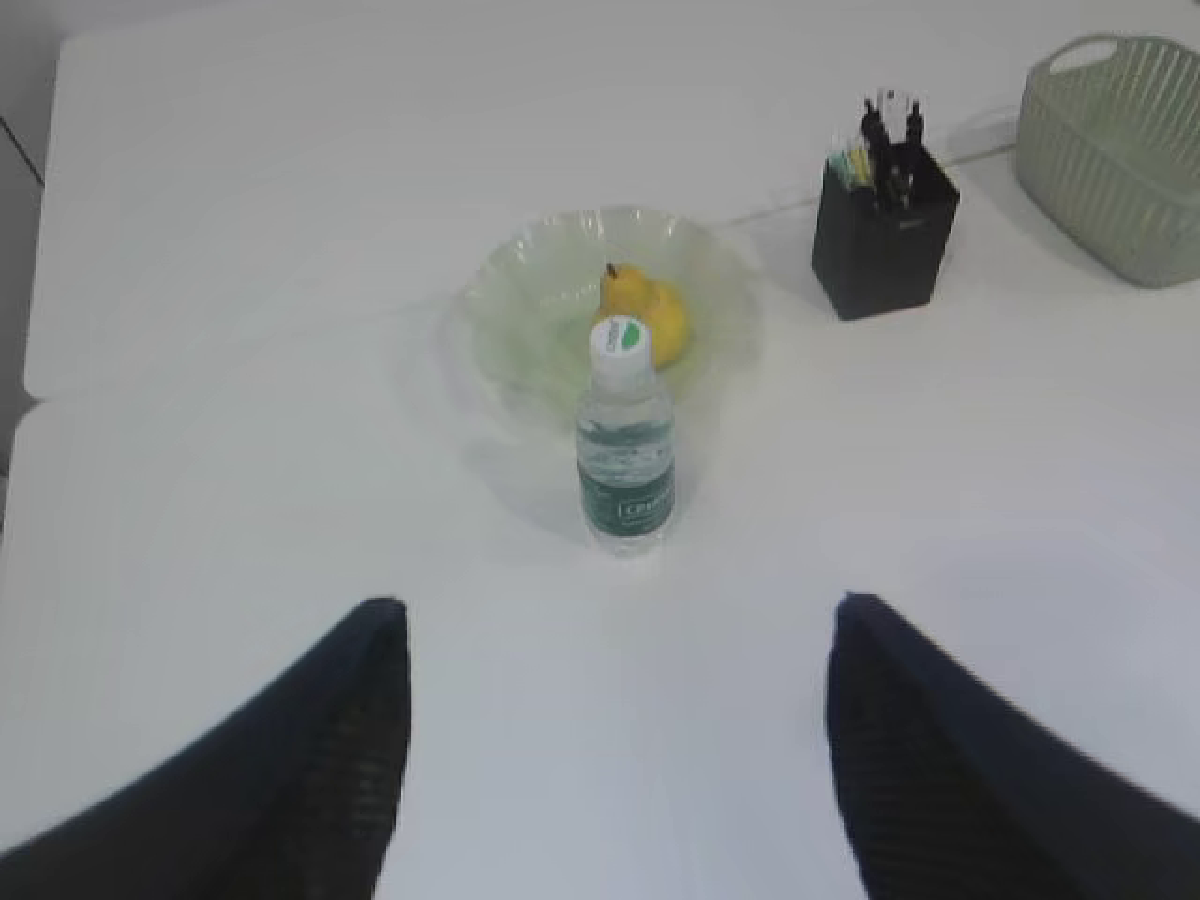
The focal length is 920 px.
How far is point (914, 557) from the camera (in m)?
0.59
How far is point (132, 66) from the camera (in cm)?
104.3
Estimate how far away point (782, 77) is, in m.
0.93
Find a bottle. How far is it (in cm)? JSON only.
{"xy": [627, 411], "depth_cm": 50.3}
